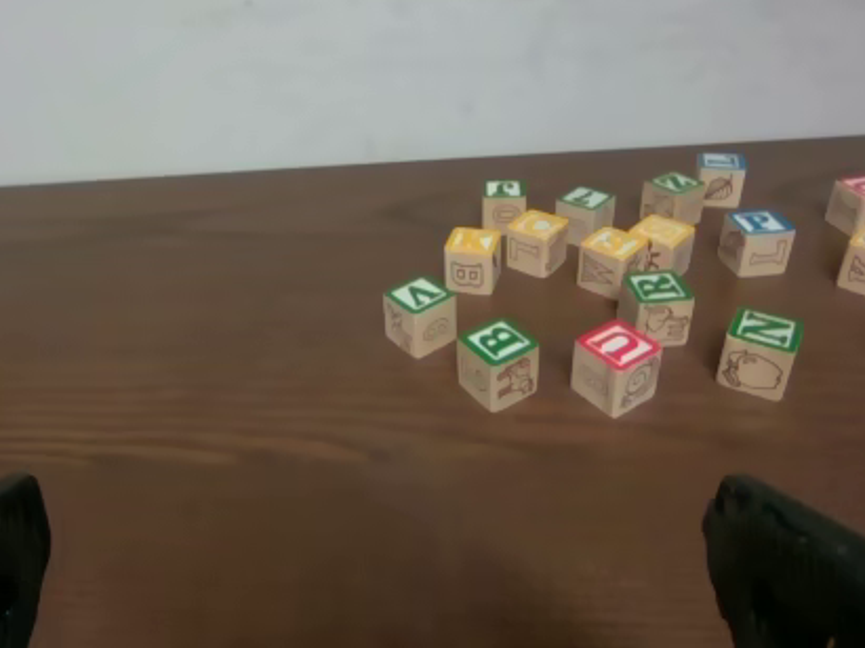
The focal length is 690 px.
(1) Check whether the cube at pixel 419,301 measures more than 3 in from side to side.
Solution: no
(2) So how far away from us is the cube at pixel 419,301 in this picture?
Solution: 14.6 in
